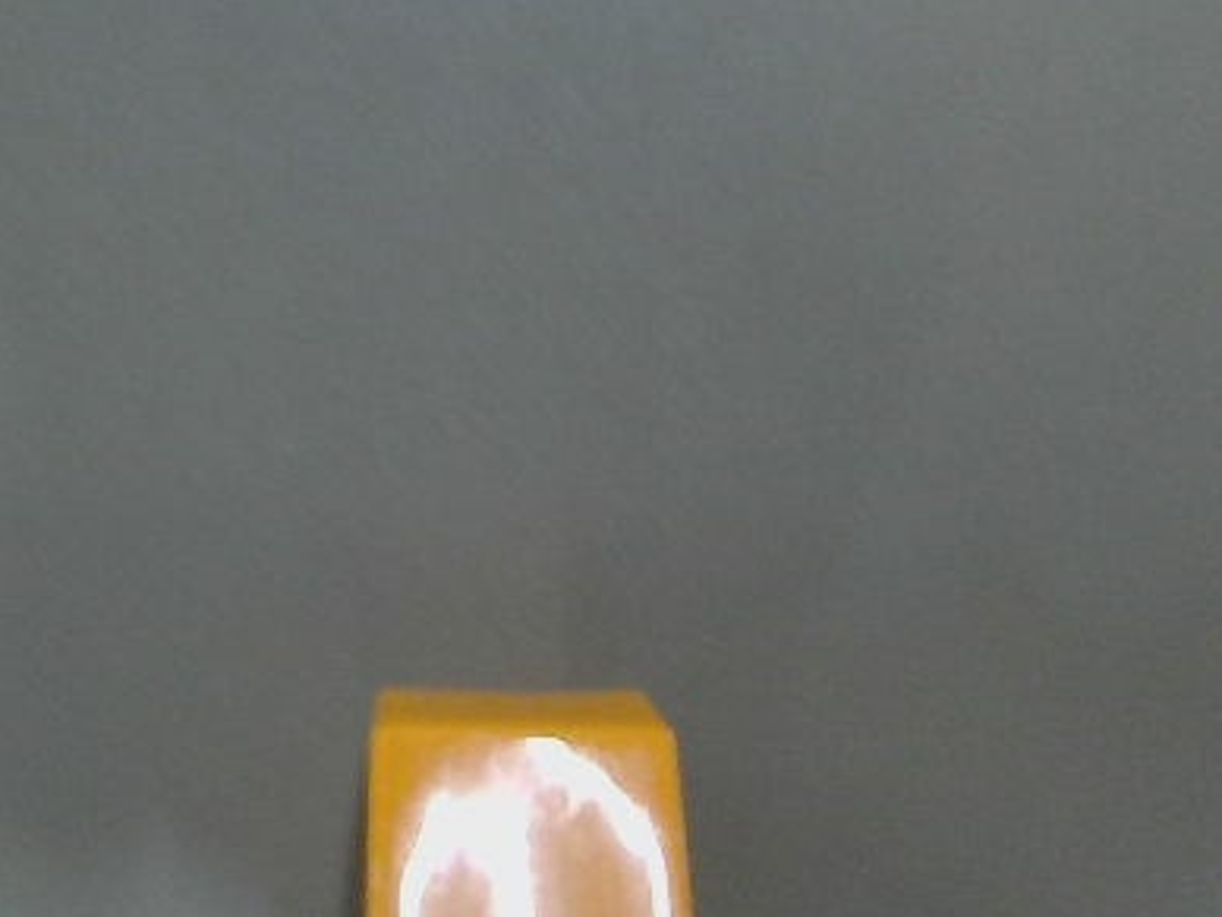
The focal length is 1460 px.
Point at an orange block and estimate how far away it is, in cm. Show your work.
Location: (530, 902)
Endpoints: (366, 882), (688, 882)
Apparent span = 688 - 366 = 322 px
Physical span ≈ 3.2 cm
Distance = focal length · physical span / apparent span = 1460 · 3.2 / 322 = 14.5 cm
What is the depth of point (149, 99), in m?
0.193
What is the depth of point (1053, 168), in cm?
19.2
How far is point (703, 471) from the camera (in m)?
0.189
